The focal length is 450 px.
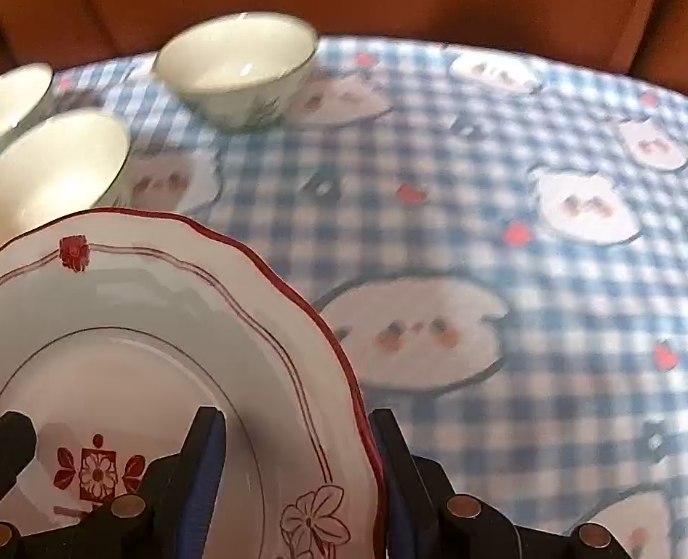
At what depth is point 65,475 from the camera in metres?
0.118

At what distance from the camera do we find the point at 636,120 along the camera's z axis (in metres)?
0.398

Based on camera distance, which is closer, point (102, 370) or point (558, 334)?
point (102, 370)

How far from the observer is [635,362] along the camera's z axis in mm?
251

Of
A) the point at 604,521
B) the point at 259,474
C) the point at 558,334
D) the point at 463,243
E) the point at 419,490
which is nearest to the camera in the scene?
the point at 419,490

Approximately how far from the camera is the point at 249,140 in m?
0.346

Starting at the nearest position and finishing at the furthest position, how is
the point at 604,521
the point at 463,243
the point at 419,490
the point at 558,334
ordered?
the point at 419,490, the point at 604,521, the point at 558,334, the point at 463,243

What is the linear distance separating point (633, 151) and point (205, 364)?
439 mm

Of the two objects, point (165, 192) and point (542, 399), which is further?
point (165, 192)

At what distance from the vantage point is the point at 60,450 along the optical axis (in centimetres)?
12.1

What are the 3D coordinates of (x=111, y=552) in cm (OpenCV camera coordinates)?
(-3.7, 4.5, 5.6)

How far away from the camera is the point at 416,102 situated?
1.241 ft

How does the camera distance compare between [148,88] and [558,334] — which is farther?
[148,88]

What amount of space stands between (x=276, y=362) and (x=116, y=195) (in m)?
0.178

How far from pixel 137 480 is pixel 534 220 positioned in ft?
0.986

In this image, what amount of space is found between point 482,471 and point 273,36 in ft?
1.160

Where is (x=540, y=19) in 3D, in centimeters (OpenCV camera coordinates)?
(21.6, -27.6, 38.5)

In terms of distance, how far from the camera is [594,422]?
231 mm

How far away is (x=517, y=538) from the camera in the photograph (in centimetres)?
6.6

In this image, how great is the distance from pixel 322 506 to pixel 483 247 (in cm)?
23.6

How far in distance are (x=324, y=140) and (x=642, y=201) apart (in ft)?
0.935

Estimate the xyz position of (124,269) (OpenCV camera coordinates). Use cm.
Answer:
(-6.7, -0.4, 12.6)

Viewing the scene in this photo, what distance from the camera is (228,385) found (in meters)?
0.121
